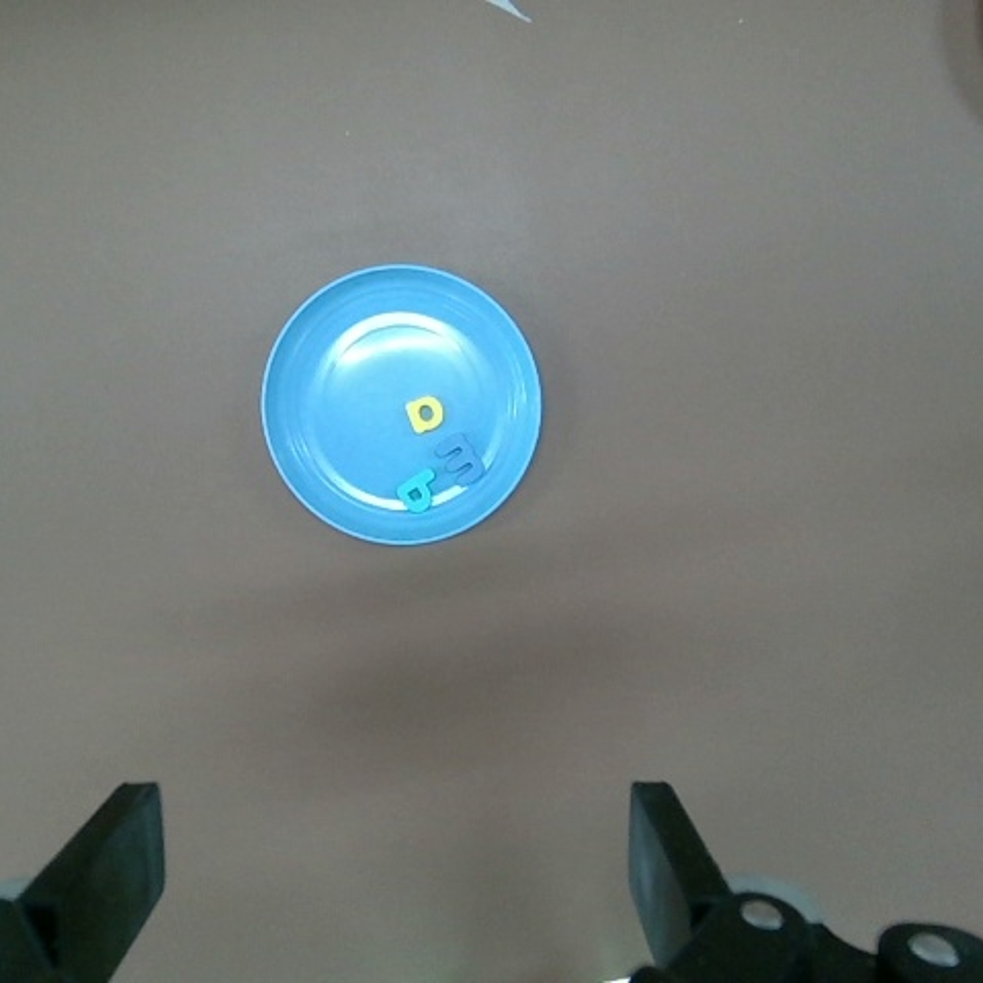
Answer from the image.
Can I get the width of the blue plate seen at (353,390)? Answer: 19.9 cm
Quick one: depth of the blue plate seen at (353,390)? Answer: 57.4 cm
